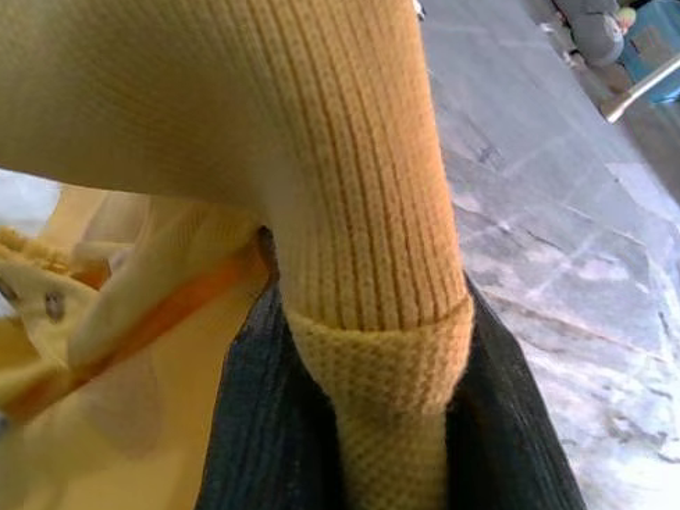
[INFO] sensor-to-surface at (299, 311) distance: 63 millimetres
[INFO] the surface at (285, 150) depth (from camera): 60 millimetres
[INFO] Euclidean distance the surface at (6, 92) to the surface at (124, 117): 27 millimetres
